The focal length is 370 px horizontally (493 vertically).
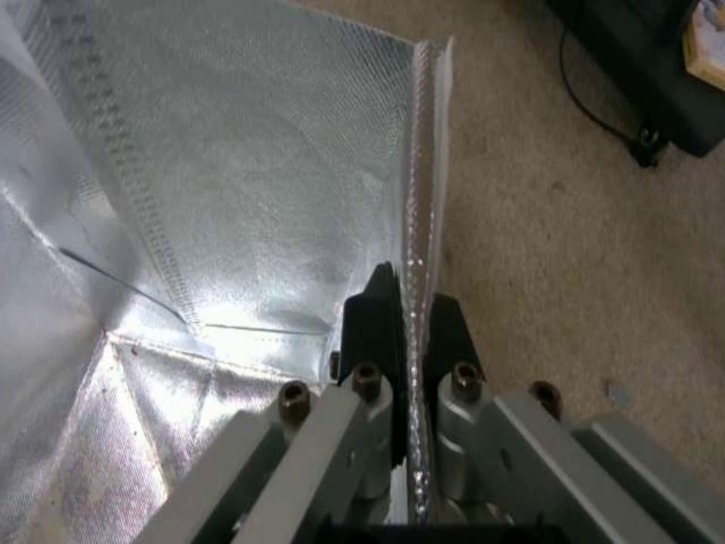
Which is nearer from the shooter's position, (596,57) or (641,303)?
(641,303)

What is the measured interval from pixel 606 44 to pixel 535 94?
10.2 cm

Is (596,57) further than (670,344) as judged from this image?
Yes

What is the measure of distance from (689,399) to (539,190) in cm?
24.4

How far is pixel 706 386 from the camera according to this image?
419 millimetres

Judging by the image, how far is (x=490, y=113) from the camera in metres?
0.51

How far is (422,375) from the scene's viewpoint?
100 mm

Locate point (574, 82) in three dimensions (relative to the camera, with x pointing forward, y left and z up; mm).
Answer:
(563, -328, 223)

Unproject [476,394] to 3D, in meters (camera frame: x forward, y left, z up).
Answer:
(0.091, -0.028, -0.023)

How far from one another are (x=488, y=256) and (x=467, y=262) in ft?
0.09

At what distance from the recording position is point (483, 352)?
0.39m

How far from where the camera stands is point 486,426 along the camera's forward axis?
0.275 feet

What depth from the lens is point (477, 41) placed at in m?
0.56

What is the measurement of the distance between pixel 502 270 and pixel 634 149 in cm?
29.0

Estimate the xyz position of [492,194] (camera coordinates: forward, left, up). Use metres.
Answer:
(0.460, -0.163, 0.075)

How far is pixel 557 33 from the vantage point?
23.64 inches

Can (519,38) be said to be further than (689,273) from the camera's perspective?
Yes

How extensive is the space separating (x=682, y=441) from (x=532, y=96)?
37.5 cm

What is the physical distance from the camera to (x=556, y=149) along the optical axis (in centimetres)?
50.8

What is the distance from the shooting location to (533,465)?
0.07 m

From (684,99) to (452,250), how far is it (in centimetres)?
35.7
